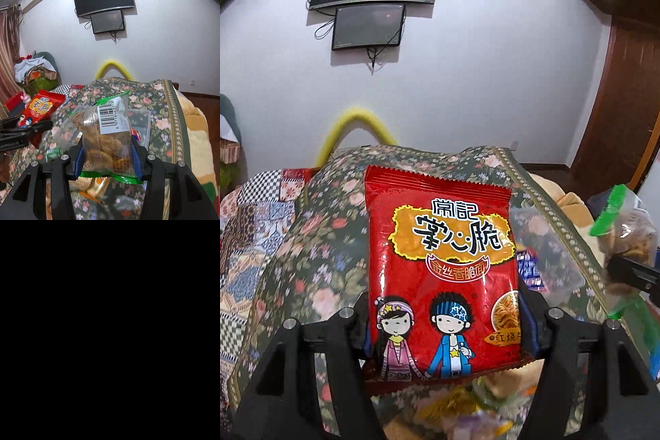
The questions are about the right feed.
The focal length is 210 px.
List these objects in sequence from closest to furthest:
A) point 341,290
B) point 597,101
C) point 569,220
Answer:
point 341,290 → point 569,220 → point 597,101

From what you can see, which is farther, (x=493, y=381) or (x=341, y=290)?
(x=341, y=290)

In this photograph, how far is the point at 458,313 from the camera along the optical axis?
0.080 metres

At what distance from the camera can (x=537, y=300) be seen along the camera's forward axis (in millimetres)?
82

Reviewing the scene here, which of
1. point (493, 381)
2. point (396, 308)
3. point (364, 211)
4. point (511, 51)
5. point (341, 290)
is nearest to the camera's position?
point (396, 308)

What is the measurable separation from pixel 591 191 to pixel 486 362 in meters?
2.291

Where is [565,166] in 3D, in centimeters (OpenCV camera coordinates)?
(143.9, -61.5, 201.8)

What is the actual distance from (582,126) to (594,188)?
675 mm

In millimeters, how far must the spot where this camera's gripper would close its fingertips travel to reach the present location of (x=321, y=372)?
233

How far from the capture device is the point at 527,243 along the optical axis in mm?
365

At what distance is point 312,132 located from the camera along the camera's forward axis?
3.520ft

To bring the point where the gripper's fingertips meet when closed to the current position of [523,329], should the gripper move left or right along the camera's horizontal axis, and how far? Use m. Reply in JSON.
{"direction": "right", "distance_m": 0.028}

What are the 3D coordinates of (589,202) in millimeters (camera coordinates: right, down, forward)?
(1301, -158, 1475)

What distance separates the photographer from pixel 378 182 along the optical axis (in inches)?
4.18

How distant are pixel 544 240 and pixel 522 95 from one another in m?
1.482

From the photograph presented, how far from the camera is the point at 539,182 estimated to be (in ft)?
1.734

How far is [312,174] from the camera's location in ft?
2.214

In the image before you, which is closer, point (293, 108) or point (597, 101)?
point (293, 108)

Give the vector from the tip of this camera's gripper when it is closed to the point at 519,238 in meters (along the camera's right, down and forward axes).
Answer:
(0.142, 0.001, 0.245)

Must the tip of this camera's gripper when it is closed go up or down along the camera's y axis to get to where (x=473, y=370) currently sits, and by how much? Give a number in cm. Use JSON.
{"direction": "down", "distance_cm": 2.8}

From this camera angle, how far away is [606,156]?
4.776ft

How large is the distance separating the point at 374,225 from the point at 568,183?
225.8 cm

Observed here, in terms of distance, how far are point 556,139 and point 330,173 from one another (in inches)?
80.51

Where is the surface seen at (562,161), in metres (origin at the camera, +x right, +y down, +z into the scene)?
(1.384, -0.662, 2.002)

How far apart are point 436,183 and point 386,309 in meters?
0.068

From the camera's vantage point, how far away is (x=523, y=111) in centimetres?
145.7

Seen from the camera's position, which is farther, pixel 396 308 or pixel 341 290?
pixel 341 290
